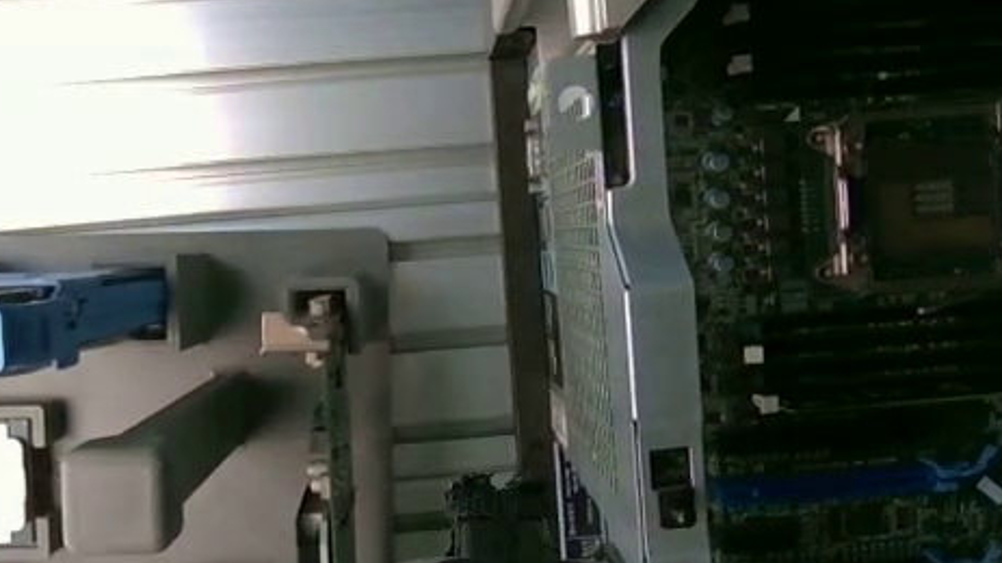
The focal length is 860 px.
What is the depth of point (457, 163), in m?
0.370
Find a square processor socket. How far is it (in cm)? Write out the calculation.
Location: (931, 204)
Edge pixels: (920, 113), (931, 282)
Span in the image = √((931 - 920)² + (282 - 113)²) = 169 px
Actual span ≈ 7.0 cm
Distance from the camera = focal length · actual span / span in the image = 860 · 7.0 / 169 = 35.6 cm
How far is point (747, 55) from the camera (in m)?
0.335
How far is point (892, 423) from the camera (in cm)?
35.6
